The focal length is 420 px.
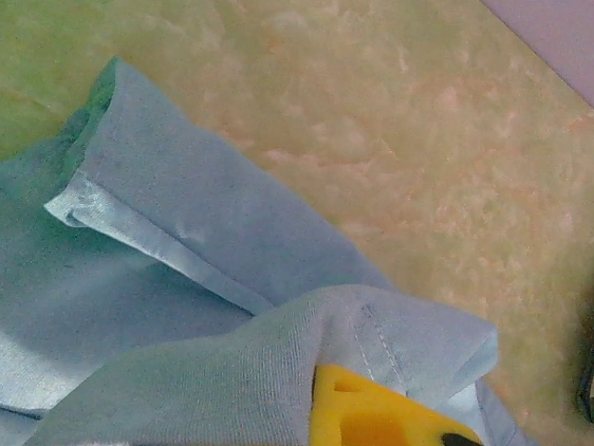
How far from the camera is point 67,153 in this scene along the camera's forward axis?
18.0cm

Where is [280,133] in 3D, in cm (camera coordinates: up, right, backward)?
(5.4, -1.0, -25.2)

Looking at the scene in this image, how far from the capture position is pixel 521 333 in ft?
1.193

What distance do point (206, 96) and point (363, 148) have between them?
107mm

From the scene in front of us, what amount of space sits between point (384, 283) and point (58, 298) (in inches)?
7.30

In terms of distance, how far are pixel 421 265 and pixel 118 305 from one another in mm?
209

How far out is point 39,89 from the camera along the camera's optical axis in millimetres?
196

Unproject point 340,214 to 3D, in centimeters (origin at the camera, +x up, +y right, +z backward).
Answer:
(0.6, 2.9, -27.3)

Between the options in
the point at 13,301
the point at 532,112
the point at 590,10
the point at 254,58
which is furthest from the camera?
the point at 532,112

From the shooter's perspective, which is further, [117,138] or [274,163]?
[274,163]

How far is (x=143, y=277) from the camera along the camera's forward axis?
20.0 centimetres

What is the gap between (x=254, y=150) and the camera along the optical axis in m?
0.244

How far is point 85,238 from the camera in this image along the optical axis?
0.605 feet

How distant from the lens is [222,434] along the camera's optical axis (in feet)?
0.199

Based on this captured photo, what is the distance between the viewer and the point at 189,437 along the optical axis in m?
0.061

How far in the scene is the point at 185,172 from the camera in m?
0.199

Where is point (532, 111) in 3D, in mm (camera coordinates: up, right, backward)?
(97, 205, -358)

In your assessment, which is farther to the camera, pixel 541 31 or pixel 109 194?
pixel 541 31

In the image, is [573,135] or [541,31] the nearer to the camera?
[541,31]

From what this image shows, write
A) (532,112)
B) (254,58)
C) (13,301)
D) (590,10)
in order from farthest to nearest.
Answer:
1. (532,112)
2. (590,10)
3. (254,58)
4. (13,301)

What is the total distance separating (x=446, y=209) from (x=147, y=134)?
0.736 feet

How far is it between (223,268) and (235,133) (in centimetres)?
7.9

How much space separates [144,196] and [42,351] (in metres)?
0.076
